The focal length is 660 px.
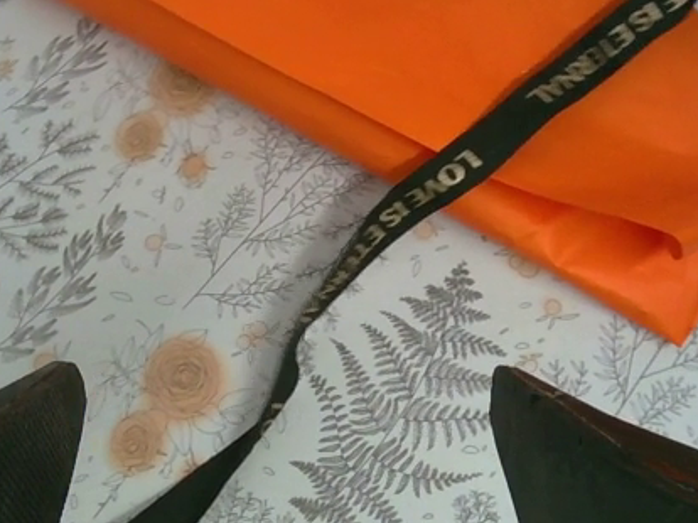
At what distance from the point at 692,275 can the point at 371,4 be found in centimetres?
21.5

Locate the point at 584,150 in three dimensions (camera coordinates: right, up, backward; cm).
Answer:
(11.7, 5.5, -34.6)

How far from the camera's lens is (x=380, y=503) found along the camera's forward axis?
33.8cm

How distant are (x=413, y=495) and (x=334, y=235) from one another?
0.474 feet

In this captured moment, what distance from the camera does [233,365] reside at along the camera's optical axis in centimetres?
35.1

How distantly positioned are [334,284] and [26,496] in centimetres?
24.2

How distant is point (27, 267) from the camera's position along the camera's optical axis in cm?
35.9

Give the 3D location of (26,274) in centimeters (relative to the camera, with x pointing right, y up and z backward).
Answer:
(-18.4, -0.7, -35.8)

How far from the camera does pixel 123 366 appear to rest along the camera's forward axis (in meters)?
0.348

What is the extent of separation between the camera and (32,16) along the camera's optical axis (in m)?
0.396

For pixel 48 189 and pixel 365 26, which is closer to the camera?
pixel 365 26

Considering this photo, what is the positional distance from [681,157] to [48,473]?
337 mm

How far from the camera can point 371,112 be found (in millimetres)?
334

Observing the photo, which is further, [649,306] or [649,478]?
[649,306]

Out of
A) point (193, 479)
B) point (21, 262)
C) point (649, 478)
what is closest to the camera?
point (649, 478)

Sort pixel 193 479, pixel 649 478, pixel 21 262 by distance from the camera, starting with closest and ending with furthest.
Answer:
pixel 649 478 < pixel 193 479 < pixel 21 262

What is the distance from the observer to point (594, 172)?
34.4 cm

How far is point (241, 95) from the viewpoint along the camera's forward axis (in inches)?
13.98

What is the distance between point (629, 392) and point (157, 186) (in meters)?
0.280

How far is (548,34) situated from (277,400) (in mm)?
237

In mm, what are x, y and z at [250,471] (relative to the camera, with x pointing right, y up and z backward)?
(-52, -110, -339)

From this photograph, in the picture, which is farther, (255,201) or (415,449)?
(255,201)

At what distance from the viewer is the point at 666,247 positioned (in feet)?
1.158
